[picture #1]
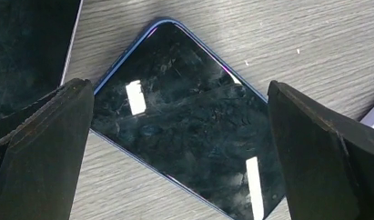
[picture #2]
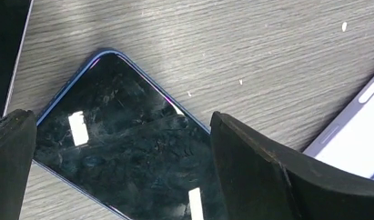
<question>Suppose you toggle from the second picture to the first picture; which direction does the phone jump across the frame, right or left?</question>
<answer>Right</answer>
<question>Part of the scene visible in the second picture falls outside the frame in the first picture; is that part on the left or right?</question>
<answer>Right</answer>
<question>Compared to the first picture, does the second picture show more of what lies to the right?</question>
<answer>Yes</answer>
